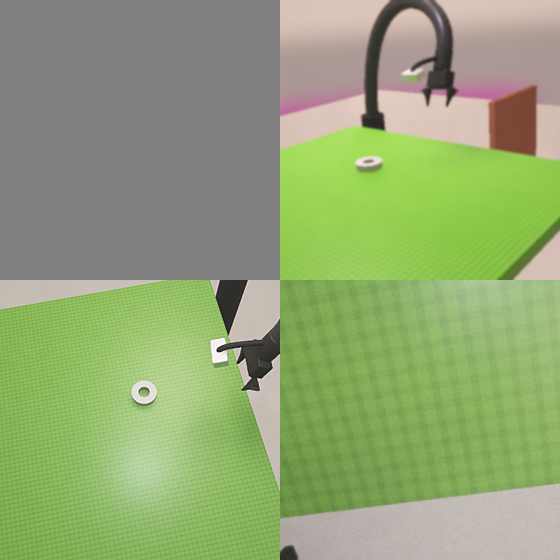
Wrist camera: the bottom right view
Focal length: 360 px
what's the real distance the surface at x=518, y=334 to the surface at x=517, y=459
(Unit: cm) Tell me briefly.
It's about 7.5 cm.
depth of the surface at x=399, y=428
(Unit: cm) Tell me briefly.
The surface at x=399, y=428 sits about 22.4 cm away.
distance camera the surface at x=518, y=334
(Unit: cm) Tell me briefly.
Around 19.6 cm.
how far away is the surface at x=308, y=393 from the camera in this shot
(Unit: cm) Tell me briefly.
It's about 22.7 cm away.
